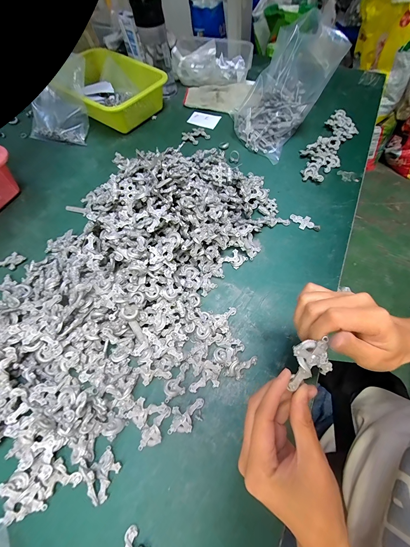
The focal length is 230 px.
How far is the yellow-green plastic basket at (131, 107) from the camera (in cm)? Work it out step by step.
Endpoints: (84, 78), (167, 78)
Actual size ≈ 21.3 cm
Apparent size = 167 − 84 = 83 px
Distance = focal length × actual size ÷ apparent size = 230 × 21.3 ÷ 83 = 59.0 cm
